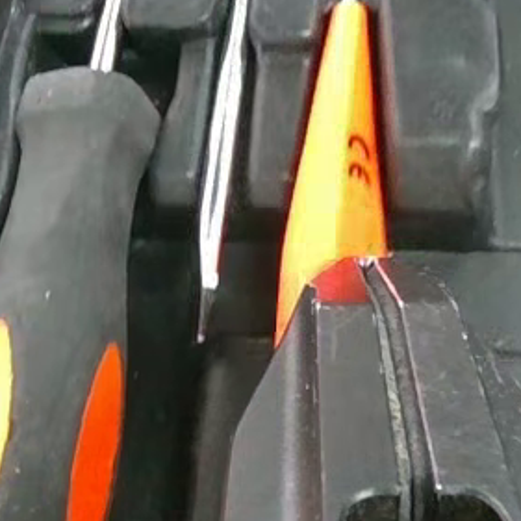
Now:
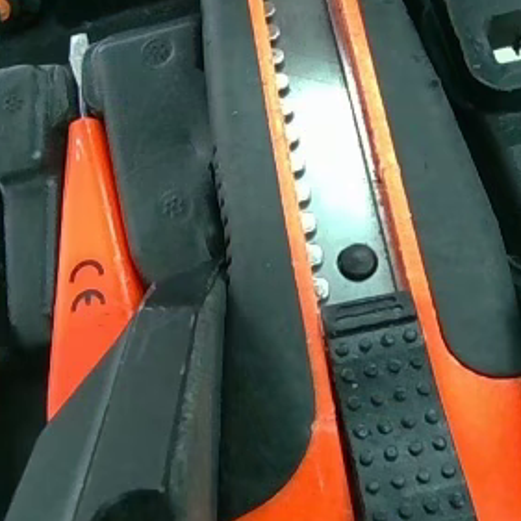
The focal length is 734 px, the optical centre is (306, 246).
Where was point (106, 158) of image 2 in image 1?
[372, 53]
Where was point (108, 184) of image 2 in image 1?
[371, 77]
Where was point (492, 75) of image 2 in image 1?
out of view
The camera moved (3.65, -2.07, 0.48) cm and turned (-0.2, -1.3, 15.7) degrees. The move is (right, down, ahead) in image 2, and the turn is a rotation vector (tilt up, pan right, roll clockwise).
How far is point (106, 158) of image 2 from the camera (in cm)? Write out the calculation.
In image 1: (372, 53)
Lens distortion: small
Without the rotation = (372, 53) rotated by (0.2, 1.3, -15.7) degrees = (333, 37)
Shift in x = 333 - 106 = 227 px
Pixels from centre = 333 - 306 = 27 px
Depth = (focal length · move right - pixels from centre · move ahead) / shift = (734 · 3.65 - 27 · 0.48) / 227 = (2679.1 - 12.96) / 227 = 2666.14 / 227 = 11.7 cm
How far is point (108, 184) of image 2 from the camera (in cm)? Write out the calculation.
In image 1: (371, 77)
Lens distortion: small
Without the rotation = (371, 77) rotated by (0.2, 1.3, -15.7) degrees = (339, 60)
Shift in x = 339 - 108 = 231 px
Pixels from centre = 339 - 306 = 33 px
Depth = (focal length · move right - pixels from centre · move ahead) / shift = (734 · 3.65 - 33 · 0.48) / 231 = (2679.1 - 15.84) / 231 = 2663.26 / 231 = 11.5 cm
